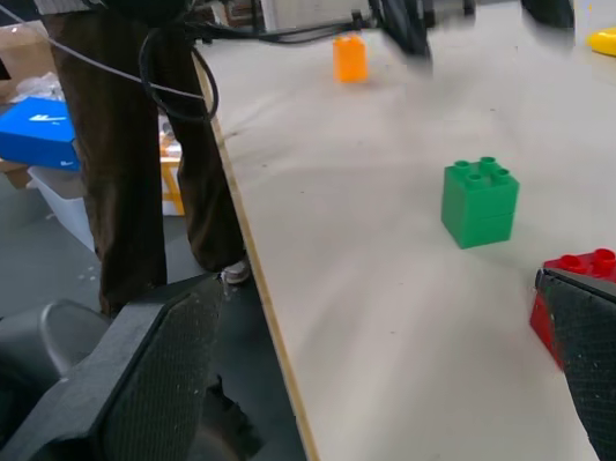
* **the green cube span across:** 0.042m.
* **the green cube camera range:** 0.244m.
